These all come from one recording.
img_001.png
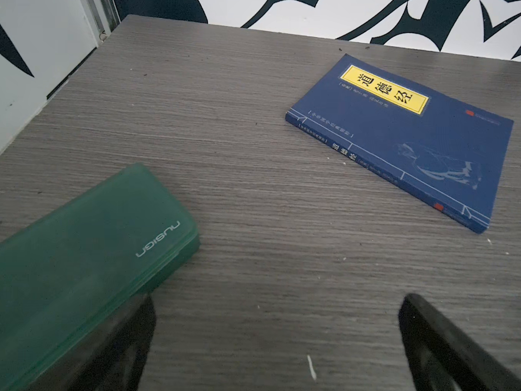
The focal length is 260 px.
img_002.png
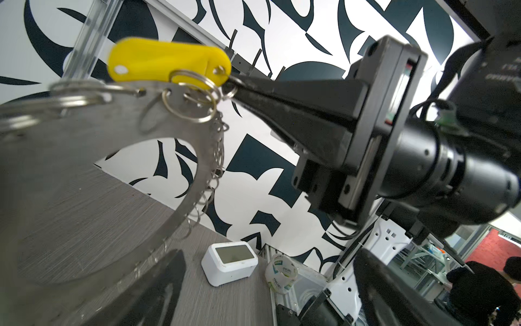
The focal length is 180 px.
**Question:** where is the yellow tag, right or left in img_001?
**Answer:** right

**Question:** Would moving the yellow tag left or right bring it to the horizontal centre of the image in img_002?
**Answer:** right

